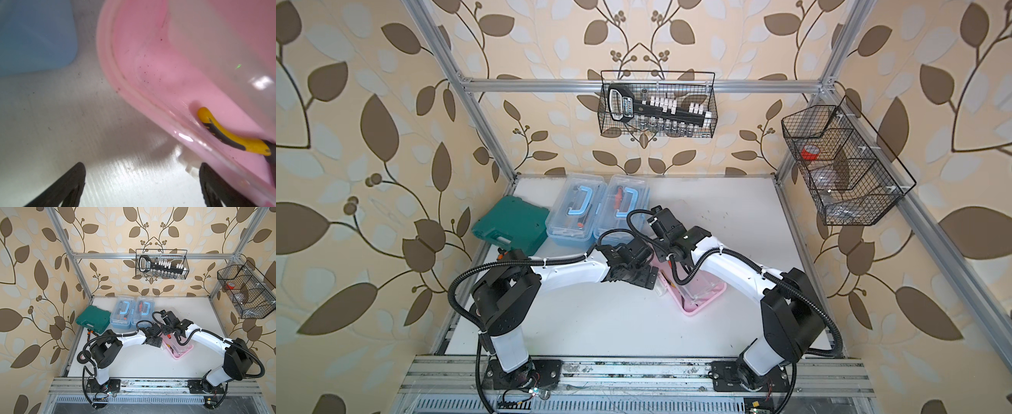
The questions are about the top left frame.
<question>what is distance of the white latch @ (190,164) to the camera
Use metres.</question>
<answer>approx. 0.122 m</answer>
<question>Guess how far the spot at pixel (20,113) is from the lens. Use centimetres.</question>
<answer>approx. 10.8 cm</answer>
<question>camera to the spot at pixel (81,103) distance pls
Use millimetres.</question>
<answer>approx. 110 mm</answer>
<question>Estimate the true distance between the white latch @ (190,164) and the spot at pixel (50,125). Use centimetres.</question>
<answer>approx. 14.4 cm</answer>
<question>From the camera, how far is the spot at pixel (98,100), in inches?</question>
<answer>approx. 4.4 in</answer>
